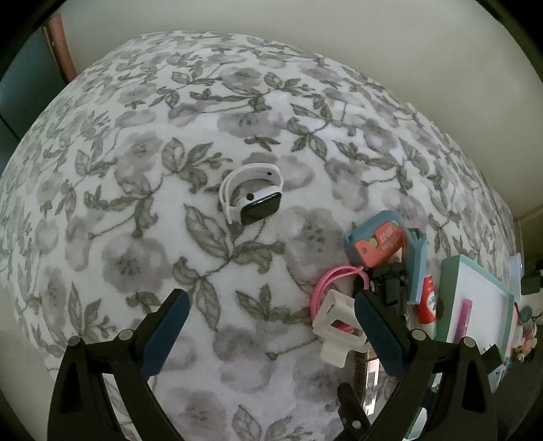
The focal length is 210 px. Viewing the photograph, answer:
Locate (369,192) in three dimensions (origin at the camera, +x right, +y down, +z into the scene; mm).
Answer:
(107, -44, 207)

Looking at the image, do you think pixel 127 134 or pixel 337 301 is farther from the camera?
pixel 127 134

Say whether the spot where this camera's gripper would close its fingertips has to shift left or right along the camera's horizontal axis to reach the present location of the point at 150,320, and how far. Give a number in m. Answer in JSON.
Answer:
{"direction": "left", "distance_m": 0.052}

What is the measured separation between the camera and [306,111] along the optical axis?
0.23 m

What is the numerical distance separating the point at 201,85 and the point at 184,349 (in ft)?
1.05

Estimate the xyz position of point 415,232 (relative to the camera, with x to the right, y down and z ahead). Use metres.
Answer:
(0.130, -0.001, 0.156)

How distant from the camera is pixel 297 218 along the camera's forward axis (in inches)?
7.37

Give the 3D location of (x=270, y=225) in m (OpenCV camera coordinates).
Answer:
(0.000, -0.006, 0.182)

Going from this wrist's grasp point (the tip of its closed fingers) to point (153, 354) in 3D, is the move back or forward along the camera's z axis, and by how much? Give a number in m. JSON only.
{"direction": "back", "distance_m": 0.067}

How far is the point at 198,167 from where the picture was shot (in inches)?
7.46

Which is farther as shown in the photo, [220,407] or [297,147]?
[297,147]

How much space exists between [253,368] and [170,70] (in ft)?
1.41

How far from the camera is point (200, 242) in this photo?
0.17m

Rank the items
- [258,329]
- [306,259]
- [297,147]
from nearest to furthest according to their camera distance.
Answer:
[258,329]
[306,259]
[297,147]

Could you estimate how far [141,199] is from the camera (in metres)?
0.17

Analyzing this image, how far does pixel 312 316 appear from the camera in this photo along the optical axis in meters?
0.16

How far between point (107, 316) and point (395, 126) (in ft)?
1.46

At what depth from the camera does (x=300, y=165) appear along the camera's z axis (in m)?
0.20

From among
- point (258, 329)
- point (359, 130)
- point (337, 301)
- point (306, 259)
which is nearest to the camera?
point (337, 301)

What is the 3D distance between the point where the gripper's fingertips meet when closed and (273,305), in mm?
40

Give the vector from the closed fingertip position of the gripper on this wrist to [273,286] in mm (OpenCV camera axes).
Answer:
(2, 9, 37)

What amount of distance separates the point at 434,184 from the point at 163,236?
1.136ft

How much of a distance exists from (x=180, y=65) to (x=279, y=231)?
1.104 ft

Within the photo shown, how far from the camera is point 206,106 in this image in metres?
0.22

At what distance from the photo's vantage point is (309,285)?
171 millimetres

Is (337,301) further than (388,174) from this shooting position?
No

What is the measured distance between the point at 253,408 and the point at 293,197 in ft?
0.65
